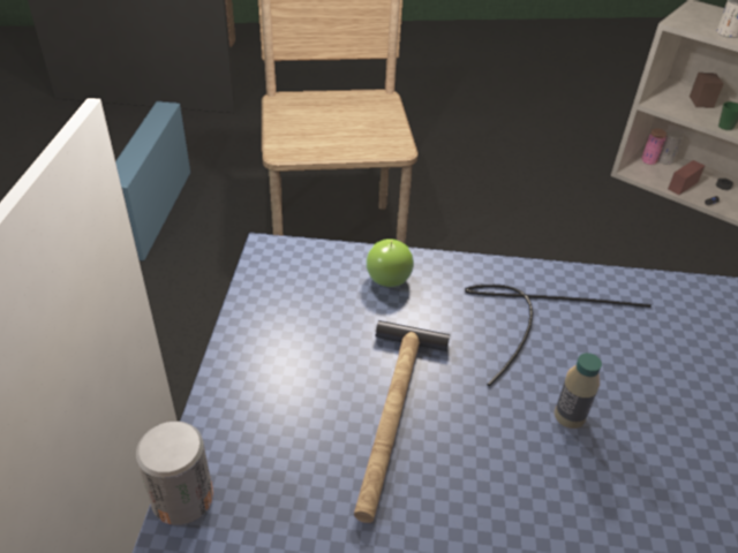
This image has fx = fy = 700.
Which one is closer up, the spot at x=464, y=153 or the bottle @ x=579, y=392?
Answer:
the bottle @ x=579, y=392
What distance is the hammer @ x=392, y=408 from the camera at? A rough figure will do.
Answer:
94 centimeters
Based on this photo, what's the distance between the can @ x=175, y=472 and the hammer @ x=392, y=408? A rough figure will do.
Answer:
30 centimeters
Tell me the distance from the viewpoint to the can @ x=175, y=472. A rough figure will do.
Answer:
76 centimeters
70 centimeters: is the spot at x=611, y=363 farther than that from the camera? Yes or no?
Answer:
yes
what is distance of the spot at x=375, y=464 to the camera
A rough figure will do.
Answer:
88 centimeters
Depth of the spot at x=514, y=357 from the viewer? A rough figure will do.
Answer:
105 centimeters
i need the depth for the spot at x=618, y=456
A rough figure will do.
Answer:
93 centimeters
